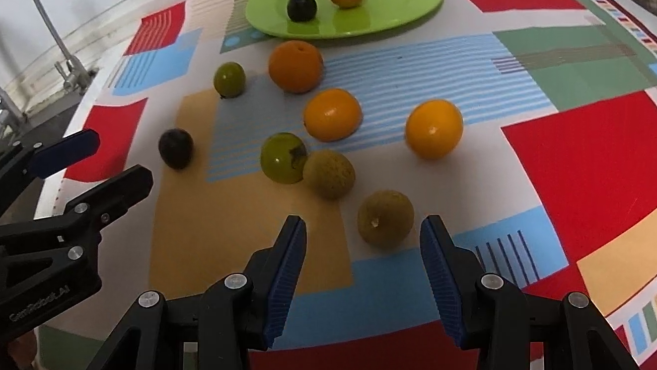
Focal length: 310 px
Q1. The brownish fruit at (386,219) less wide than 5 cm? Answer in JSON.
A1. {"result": true}

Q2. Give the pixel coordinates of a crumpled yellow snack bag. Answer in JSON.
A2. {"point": null}

